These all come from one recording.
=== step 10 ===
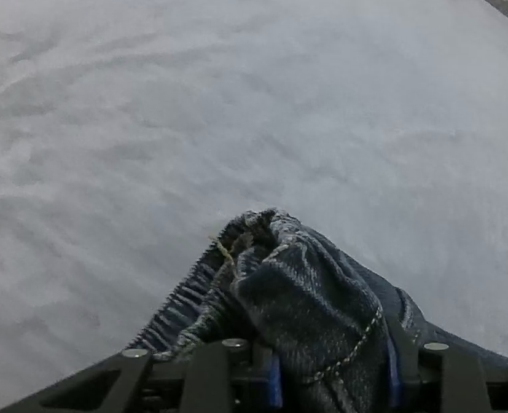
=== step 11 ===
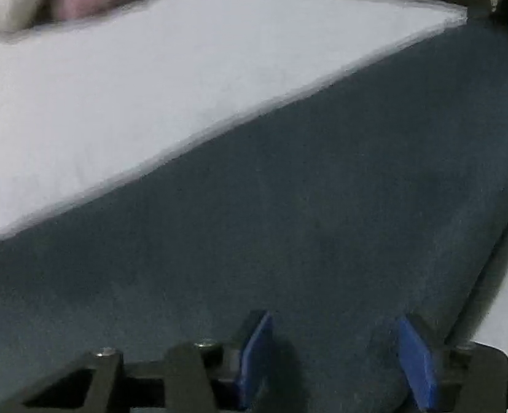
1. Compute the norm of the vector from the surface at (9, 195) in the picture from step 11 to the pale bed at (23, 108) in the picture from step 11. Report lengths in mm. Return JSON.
{"answer_mm": 144}
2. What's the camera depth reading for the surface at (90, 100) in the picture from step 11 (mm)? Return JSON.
{"answer_mm": 389}
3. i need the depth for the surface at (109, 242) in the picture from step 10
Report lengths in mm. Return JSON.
{"answer_mm": 239}
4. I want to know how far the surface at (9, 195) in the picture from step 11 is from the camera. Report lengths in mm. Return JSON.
{"answer_mm": 295}
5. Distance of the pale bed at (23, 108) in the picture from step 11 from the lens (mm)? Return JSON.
{"answer_mm": 400}
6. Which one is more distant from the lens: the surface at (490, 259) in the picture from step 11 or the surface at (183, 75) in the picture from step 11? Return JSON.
{"answer": "surface at (183, 75) in the picture from step 11"}
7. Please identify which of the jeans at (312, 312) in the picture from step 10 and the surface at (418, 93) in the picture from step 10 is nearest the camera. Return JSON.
{"answer": "jeans at (312, 312) in the picture from step 10"}
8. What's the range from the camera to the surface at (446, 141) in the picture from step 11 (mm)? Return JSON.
{"answer_mm": 243}
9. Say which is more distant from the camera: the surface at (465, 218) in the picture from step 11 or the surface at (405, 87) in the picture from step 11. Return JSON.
{"answer": "surface at (405, 87) in the picture from step 11"}
